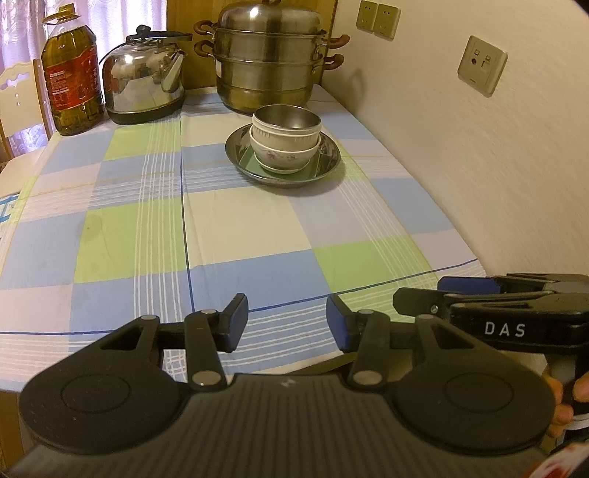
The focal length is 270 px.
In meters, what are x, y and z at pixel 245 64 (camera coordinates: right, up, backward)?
(-0.097, 0.386, -0.536)

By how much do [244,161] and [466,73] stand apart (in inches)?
17.98

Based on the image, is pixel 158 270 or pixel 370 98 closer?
pixel 158 270

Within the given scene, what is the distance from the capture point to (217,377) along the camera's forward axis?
60 mm

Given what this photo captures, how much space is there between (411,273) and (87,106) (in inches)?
32.10

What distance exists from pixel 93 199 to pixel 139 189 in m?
0.09

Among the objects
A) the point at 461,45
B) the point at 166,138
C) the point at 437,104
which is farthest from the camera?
the point at 166,138

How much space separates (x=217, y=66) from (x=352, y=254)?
1.842 ft

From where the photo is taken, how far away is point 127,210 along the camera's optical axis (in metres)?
0.40

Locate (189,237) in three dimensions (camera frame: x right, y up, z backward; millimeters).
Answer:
(-145, -6, -385)

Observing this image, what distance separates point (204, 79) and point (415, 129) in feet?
2.07

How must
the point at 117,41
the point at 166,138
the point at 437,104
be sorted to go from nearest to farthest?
the point at 437,104 → the point at 166,138 → the point at 117,41

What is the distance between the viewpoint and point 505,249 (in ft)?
1.19

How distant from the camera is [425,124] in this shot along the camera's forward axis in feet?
1.63

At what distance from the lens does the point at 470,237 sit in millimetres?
440

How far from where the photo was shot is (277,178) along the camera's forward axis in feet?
1.58

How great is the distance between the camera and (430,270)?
1.288 ft

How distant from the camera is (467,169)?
0.42 meters

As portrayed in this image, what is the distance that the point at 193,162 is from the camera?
1.643 feet

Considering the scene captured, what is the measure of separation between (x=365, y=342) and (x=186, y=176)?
1.525 feet

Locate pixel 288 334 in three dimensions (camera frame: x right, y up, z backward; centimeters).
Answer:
(0.0, -11.8, -30.8)

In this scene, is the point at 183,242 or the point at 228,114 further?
the point at 228,114

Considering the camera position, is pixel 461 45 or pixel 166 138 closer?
pixel 461 45
